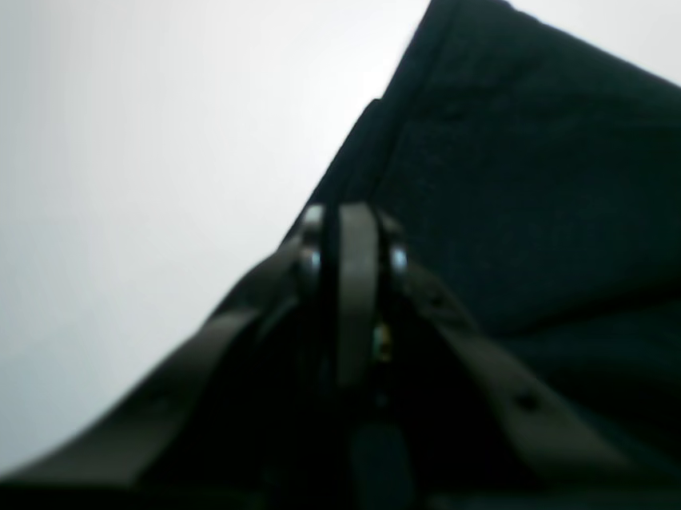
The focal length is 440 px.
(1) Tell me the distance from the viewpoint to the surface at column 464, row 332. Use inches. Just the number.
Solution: 3.2
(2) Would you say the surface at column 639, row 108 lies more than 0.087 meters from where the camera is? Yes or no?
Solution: Yes.
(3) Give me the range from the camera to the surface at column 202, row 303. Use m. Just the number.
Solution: 0.143
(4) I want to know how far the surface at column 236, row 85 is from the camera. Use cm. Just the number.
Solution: 15.6
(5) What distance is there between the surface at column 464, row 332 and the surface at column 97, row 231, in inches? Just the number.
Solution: 5.0
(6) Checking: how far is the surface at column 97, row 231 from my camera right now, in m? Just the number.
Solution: 0.147
